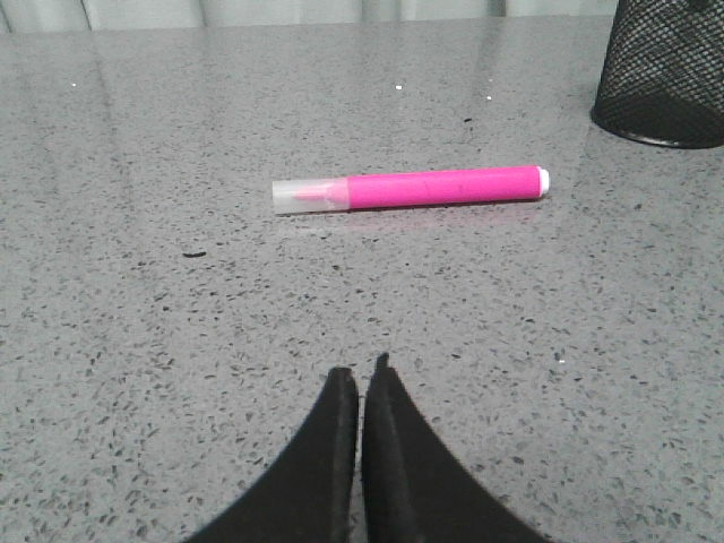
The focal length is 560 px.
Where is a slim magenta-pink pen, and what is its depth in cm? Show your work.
Pixel: (522, 181)
Edges: (273, 197), (548, 181)
Apparent size = √((548 - 273)² + (197 - 181)²) = 275 px
Physical size ≈ 13.1 cm
Depth = focal length × physical size / apparent size = 560 × 13.1 / 275 = 26.7 cm
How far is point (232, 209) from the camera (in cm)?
26.8
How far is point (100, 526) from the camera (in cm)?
14.0
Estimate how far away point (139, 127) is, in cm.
35.3
